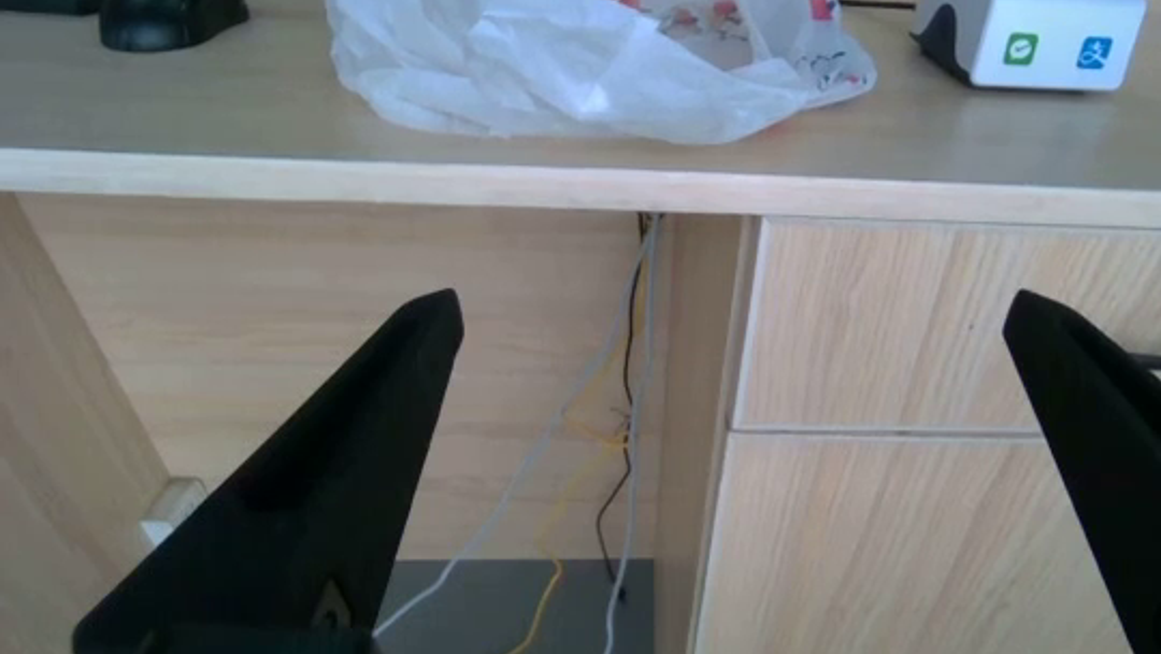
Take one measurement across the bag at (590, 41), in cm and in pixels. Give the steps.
Actual size ≈ 28.1 cm
Edge pixels: (334, 41), (856, 41)
Size in the image = 856 - 334 = 522 px
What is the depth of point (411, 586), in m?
1.14
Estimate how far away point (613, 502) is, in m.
1.11
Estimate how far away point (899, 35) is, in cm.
50.7
